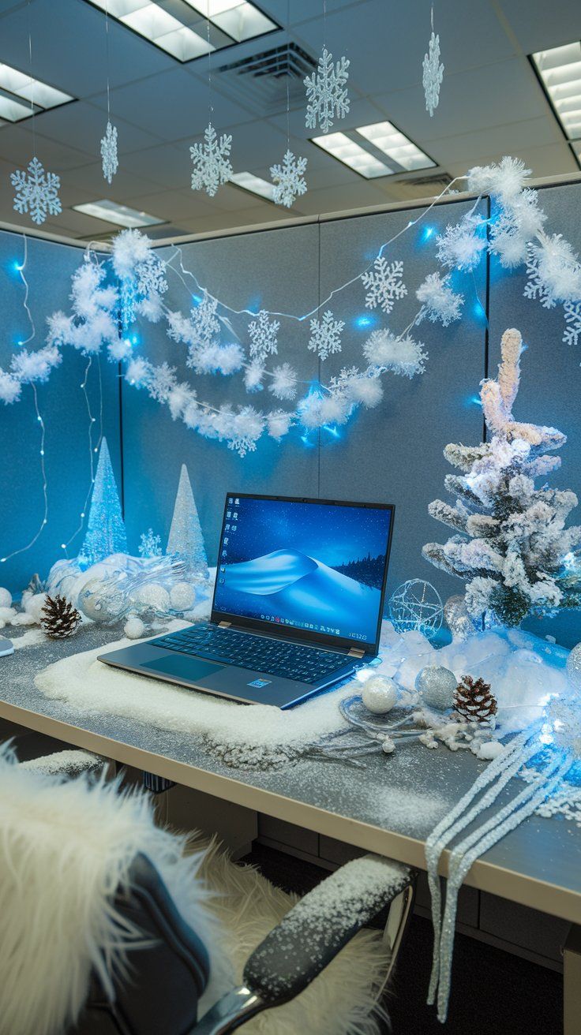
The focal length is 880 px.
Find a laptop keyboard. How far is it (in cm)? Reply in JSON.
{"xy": [255, 652], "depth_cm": 143.7}
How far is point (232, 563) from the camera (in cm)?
161.9
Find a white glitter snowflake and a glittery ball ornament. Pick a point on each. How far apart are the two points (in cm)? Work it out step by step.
White glitter snowflake: pixel (327, 92), depth ~ 171.7 cm
Glittery ball ornament: pixel (417, 607), depth ~ 156.7 cm
Offset across the image ~ 100.6 cm
Depth offset = 171.7 - 156.7 = 15.0 cm
Straight-line distance = sqrt(offset across the image**2 + depth offset**2) = sqrt(100.6**2 + 15.0**2) = 101.7 cm
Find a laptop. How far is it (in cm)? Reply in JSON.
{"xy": [281, 603], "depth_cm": 153.8}
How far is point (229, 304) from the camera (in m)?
1.819
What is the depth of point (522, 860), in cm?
93.7
